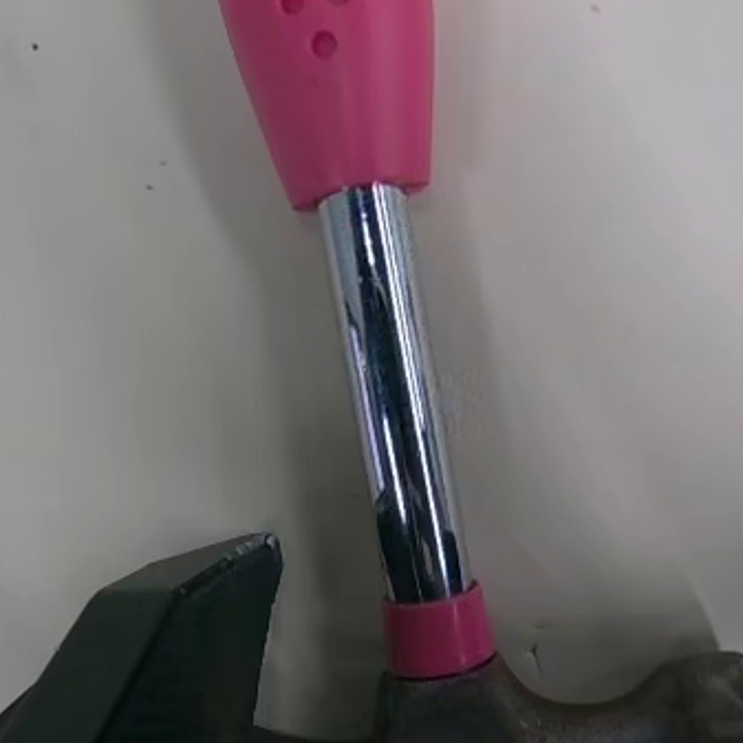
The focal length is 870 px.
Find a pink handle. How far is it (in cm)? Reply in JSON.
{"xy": [329, 20], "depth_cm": 8.4}
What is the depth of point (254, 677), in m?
0.090
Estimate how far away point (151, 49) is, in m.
0.095
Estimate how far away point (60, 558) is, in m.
0.101
